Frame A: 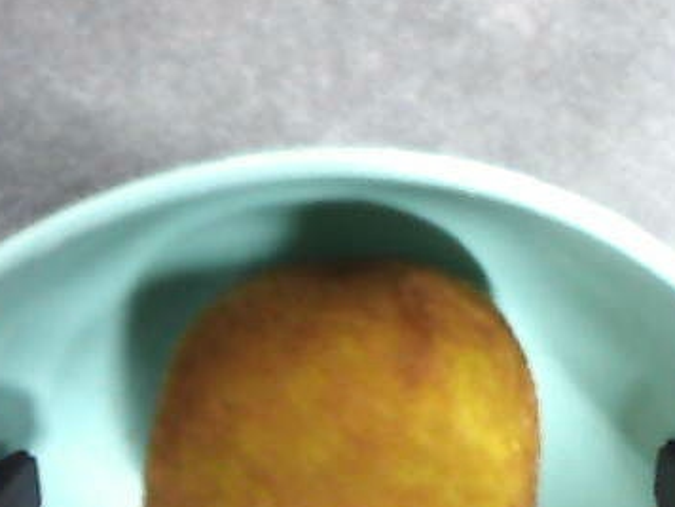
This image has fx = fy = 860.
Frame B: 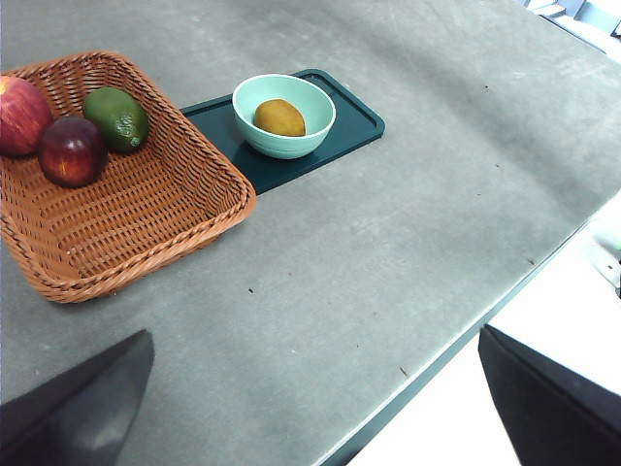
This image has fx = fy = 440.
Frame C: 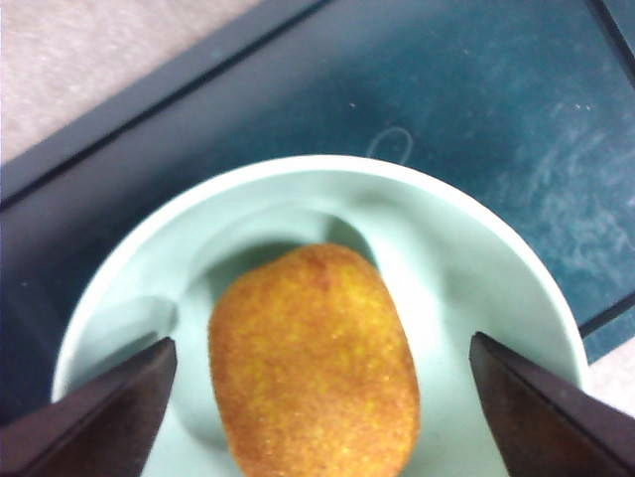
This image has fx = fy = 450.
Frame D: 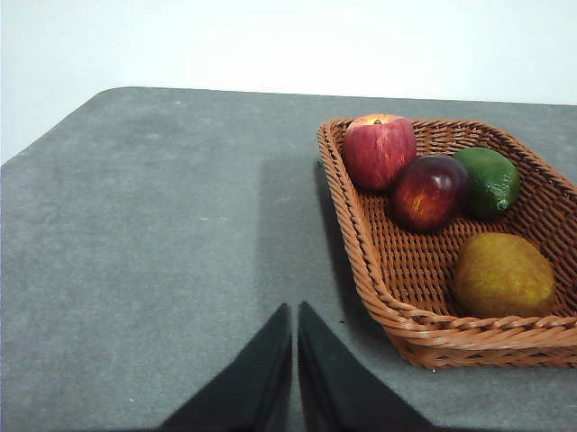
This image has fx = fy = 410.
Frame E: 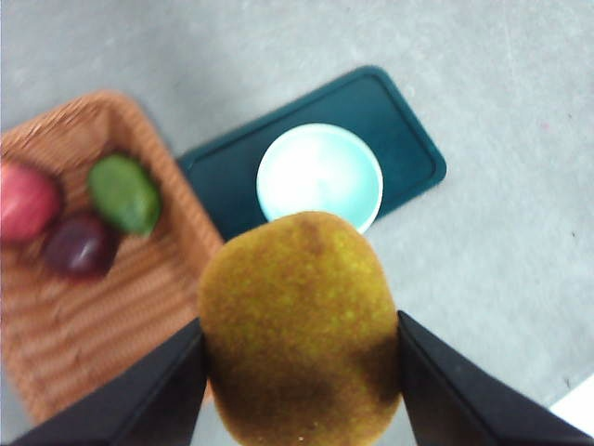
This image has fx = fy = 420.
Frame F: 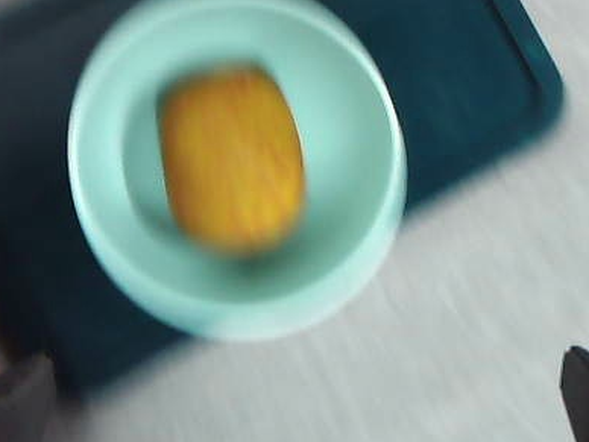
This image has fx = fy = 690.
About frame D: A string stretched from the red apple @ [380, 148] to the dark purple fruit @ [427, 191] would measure 6.6 cm.
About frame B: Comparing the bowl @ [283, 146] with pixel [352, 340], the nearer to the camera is pixel [352, 340].
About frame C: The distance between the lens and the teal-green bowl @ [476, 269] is 12.4 cm.
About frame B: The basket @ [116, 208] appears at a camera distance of 44.1 cm.
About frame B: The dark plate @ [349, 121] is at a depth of 61.1 cm.
